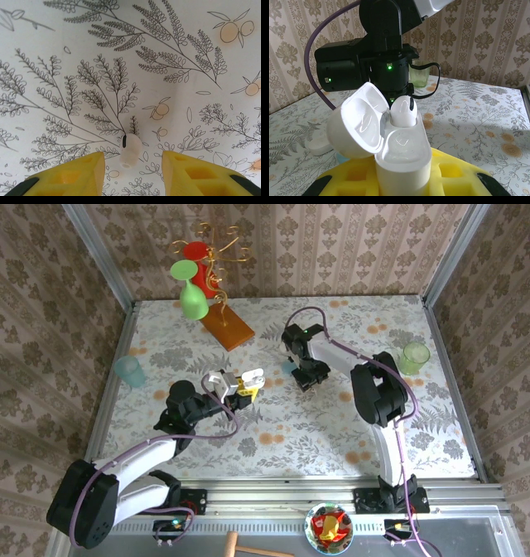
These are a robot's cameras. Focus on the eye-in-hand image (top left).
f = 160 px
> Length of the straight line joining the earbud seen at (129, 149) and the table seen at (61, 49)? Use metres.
0.077 m
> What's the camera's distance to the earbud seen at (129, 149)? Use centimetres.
11.2 cm
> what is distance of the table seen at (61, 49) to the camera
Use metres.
0.083 m
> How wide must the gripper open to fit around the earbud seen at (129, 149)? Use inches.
0.6 in
